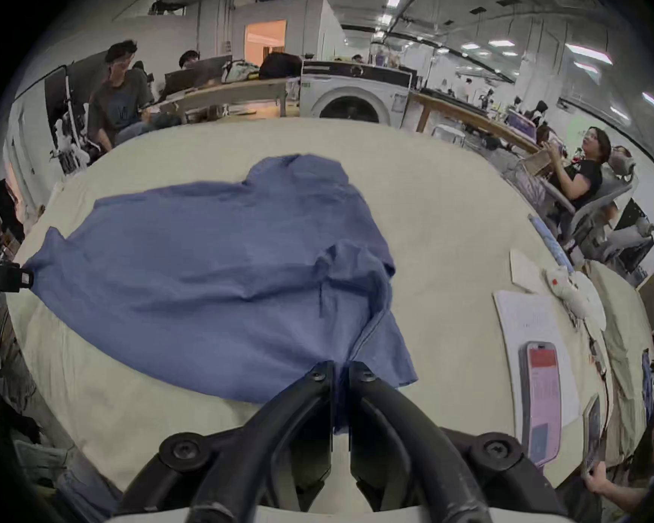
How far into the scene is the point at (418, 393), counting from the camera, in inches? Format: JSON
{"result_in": 6.1}
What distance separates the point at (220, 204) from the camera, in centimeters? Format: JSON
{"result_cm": 29.3}
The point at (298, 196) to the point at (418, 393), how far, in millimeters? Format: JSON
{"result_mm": 292}
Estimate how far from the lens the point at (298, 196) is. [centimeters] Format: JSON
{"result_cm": 31.0}
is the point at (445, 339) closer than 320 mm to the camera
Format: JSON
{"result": true}
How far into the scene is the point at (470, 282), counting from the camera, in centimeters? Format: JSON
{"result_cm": 24.3}
